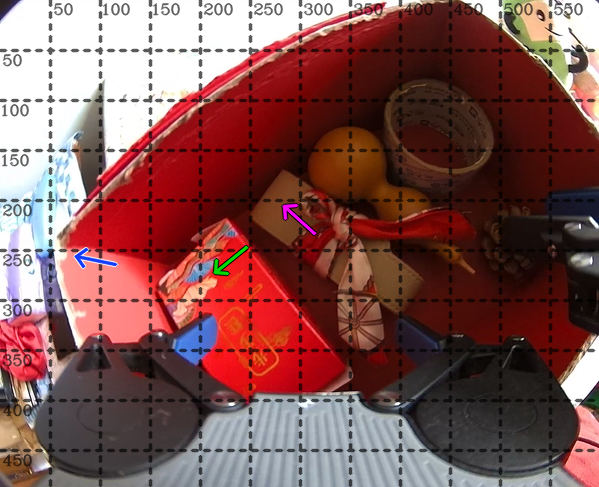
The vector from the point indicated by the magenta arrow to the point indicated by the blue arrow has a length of 137 mm.
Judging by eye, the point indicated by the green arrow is 169 mm from the camera.
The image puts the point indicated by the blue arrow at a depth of 117 mm.
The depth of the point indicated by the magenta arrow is 181 mm.
